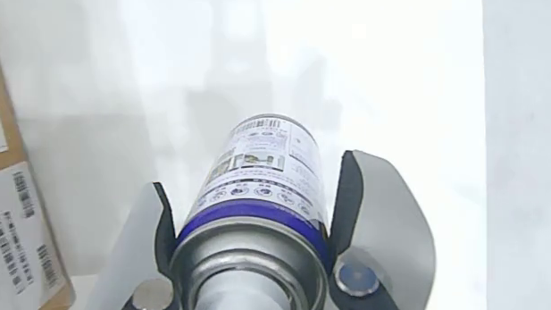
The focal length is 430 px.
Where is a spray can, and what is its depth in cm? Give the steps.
Pixel: (250, 260)
Opposite edges: (174, 256), (326, 240)
Apparent size = sqrt((326 - 174)^2 + (256 - 240)^2) = 153 px
Actual size ≈ 3.6 cm
Depth = focal length * actual size / apparent size = 430 * 3.6 / 153 = 10.1 cm
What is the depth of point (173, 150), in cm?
29.0
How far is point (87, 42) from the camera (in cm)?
27.2
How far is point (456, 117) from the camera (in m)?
0.267
